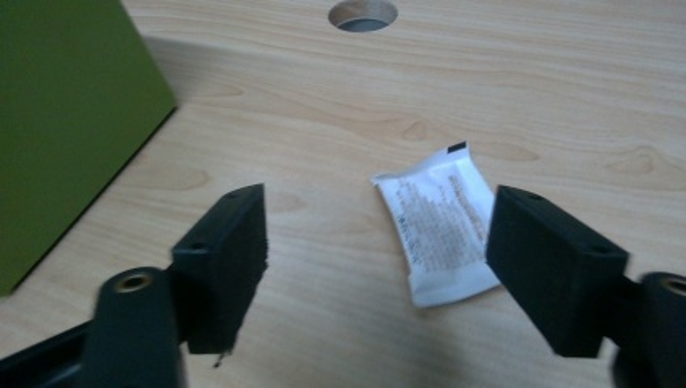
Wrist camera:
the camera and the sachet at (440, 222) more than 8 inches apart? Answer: no
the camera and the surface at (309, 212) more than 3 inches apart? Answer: yes
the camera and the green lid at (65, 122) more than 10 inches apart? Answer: no
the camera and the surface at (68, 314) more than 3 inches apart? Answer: yes
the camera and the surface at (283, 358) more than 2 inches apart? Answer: yes
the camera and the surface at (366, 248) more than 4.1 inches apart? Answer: yes
